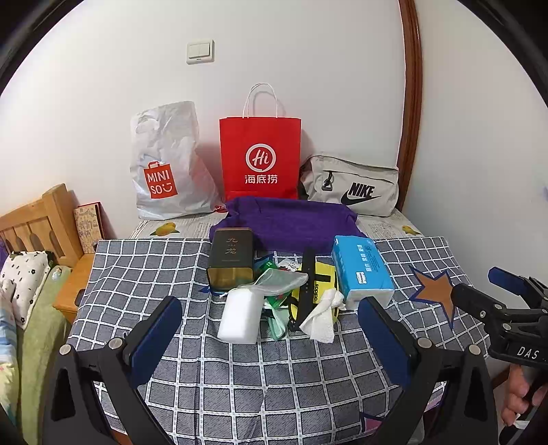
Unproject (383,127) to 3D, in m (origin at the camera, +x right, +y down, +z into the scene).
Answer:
(0.451, -0.438, 0.666)

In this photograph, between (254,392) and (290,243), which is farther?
(290,243)

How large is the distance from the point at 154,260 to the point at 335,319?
1.254 ft

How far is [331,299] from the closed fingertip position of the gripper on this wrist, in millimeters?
179

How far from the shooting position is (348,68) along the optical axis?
0.529 meters

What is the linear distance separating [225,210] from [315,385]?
527mm

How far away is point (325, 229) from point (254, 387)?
42.6 centimetres

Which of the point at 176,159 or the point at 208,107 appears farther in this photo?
the point at 208,107

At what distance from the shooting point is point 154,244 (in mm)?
442

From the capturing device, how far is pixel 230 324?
0.890 feet

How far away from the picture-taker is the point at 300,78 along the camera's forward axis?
0.547m

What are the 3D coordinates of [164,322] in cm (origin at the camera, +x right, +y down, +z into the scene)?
(-4.9, 3.9, 8.2)

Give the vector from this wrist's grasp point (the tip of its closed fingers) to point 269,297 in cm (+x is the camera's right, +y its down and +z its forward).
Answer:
(-0.2, 5.7, 18.3)

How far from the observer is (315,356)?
0.877ft

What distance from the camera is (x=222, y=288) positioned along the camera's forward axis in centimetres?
36.7

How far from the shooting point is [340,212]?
1.951 ft

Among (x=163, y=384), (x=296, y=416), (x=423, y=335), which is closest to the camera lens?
(x=296, y=416)

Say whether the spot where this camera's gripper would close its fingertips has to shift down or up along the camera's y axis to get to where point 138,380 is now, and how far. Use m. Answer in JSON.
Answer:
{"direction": "down", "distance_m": 0.019}

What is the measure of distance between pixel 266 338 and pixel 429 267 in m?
0.444

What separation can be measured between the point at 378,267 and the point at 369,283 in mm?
48

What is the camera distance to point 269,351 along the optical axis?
27.5cm

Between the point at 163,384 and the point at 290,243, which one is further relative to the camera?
the point at 290,243

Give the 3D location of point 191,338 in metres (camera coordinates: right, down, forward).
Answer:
(-0.119, 0.152, 0.276)

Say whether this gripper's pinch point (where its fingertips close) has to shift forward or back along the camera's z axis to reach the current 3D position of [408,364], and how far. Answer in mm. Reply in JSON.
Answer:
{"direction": "back", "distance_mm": 77}

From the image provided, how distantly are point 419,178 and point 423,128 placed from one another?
212 millimetres

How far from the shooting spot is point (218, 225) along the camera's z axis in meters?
0.466

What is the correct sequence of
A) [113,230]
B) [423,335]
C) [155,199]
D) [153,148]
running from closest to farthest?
[423,335] → [153,148] → [155,199] → [113,230]
